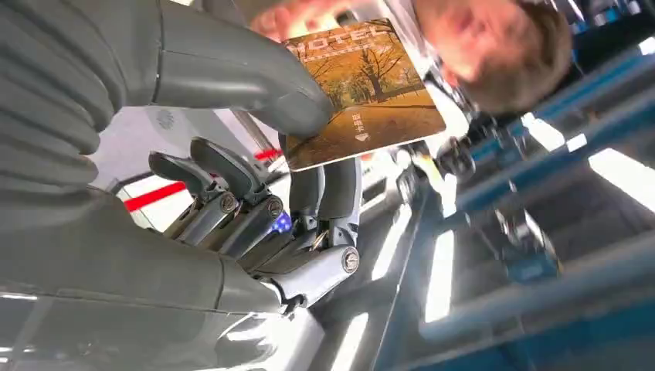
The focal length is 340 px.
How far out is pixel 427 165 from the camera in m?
2.076
